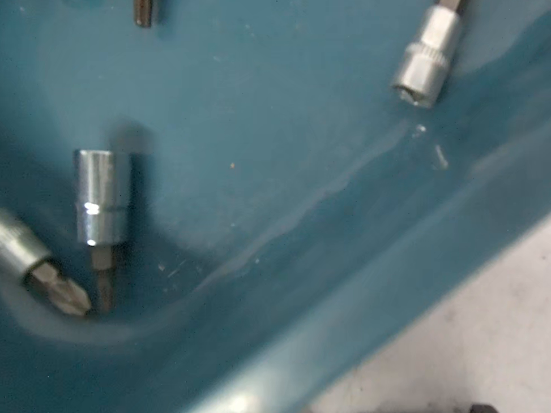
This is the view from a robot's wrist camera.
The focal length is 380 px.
The depth of point <387, 137> is 8.6cm.
As far as I can tell, point <510, 332> is 8.0cm from the camera.
The distance from the camera to point <383, 399> is 9.1cm.
A string stretched from point <510, 332> to point <449, 386> would measure 1.9cm.
Point <73, 265> is farther from the camera than point <449, 386> by 2.6cm.
A string stretched from point <246, 153> to point <73, 265> would measure 5.2cm.
